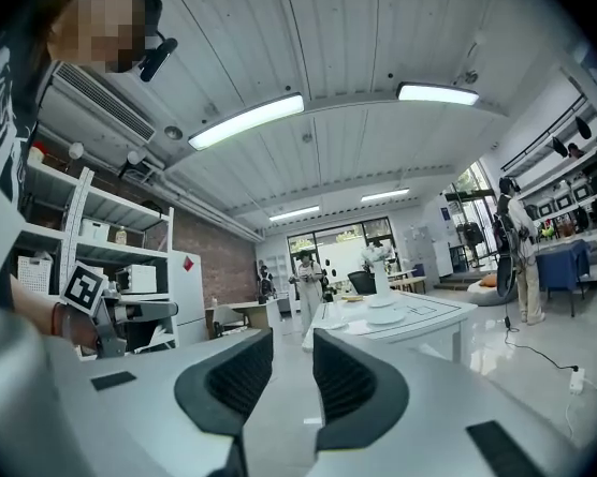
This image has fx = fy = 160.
- Q: distance between the table at x=420, y=321 and the surface at x=198, y=167, in metres?
- That's roughly 3.02 meters.
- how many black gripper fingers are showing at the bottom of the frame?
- There are two black gripper fingers.
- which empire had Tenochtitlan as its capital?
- Tenochtitlan was the capital of the Aztec Empire.
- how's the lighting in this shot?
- Bright, from ceiling lights and windows
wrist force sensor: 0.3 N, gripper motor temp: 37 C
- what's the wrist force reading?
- The wrist force sensor reads 0.3 N.
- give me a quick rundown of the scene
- It's a wide-angle view of a bright indoor workspace with a white table in the middle, metal shelving on the left and more shelves on the right. A few people are around the room, including one close to the camera at the left edge with a blurred-out face. There's a brick wall on the left and big windows at the back.
